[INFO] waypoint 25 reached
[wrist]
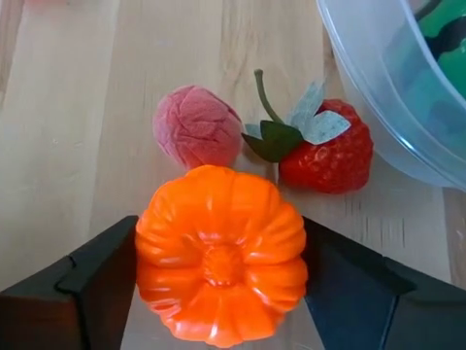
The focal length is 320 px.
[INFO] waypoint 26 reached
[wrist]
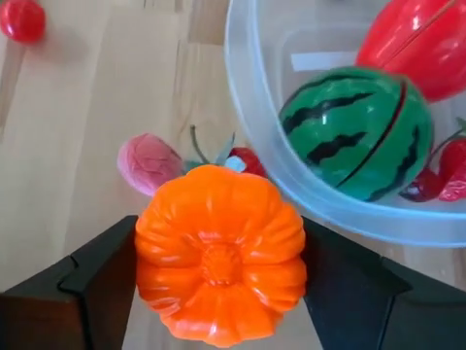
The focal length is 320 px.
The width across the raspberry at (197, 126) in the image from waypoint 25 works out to 36 mm.
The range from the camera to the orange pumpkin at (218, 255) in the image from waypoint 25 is 86 mm.
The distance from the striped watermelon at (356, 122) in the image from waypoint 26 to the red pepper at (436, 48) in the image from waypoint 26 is 68 mm.
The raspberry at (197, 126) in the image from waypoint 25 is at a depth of 110 mm.
